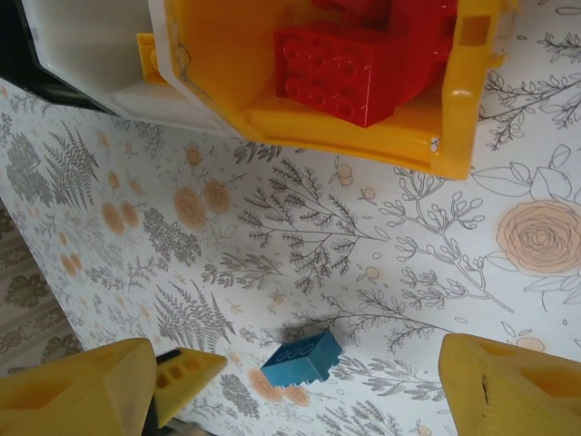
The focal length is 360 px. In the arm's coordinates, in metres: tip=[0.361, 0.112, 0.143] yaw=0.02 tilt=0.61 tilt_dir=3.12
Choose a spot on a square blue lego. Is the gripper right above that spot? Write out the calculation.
Square blue lego: pixel (303, 361)
Where the gripper would land: (432, 200)
Error right in the image ≈ -0.066 m
Error up in the image ≈ -0.129 m
Image right, in the arm's axes = (cos(yaw), sin(yaw)) = (cos(0.02), sin(0.02)) = (1.000, 0.020)
Image up, in the arm's axes = (-sin(yaw), cos(yaw)) = (-0.020, 1.000)
Move = error right × image right + error up × image up = -0.066 × (1.000, 0.020) + (-0.129) × (-0.020, 1.000) = (-0.063, -0.130) m
Target = tip + move = (0.361, 0.112) + (-0.063, -0.130) = (0.298, -0.018) m
Length of the move = √((-0.063)² + (-0.130)²) = 0.144 m
Lined up (within 0.02 m)? 0.144 ≥ 0.02, so no
